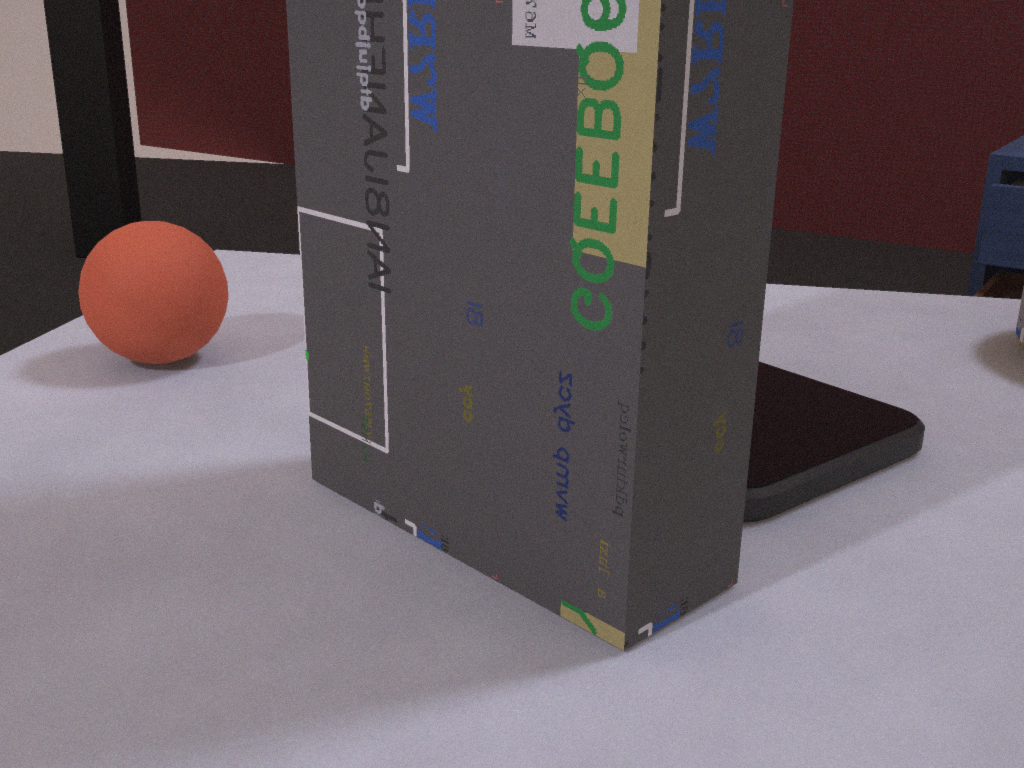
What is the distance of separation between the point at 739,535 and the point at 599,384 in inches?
1.97

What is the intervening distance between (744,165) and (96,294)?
20.4 cm

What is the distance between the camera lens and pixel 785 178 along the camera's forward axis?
3.55m

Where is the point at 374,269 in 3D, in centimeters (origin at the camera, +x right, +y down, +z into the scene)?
(-2.7, -2.3, 21.6)

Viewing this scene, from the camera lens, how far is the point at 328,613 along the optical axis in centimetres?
20.0

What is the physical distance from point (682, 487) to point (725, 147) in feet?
0.19

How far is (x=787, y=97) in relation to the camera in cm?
347.0

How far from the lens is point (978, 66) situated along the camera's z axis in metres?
3.14

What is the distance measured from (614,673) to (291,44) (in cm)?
13.8

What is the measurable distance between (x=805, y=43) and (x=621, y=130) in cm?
350.7

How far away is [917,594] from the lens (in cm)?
21.0

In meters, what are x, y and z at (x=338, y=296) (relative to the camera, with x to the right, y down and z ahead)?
(-0.036, -0.018, 0.228)

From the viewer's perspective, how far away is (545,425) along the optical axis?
190 millimetres

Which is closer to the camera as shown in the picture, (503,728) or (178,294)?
(503,728)

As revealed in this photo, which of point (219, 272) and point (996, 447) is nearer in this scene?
point (996, 447)

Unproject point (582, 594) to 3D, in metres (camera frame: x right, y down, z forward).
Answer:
(0.013, 0.038, 0.193)

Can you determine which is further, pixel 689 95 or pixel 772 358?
pixel 772 358

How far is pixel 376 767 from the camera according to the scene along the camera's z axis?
0.528ft

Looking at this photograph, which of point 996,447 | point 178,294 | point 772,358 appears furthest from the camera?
point 772,358

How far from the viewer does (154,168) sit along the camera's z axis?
4599 millimetres

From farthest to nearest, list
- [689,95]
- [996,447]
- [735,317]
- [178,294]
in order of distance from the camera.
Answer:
[178,294]
[996,447]
[735,317]
[689,95]

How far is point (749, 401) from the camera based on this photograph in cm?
19.7
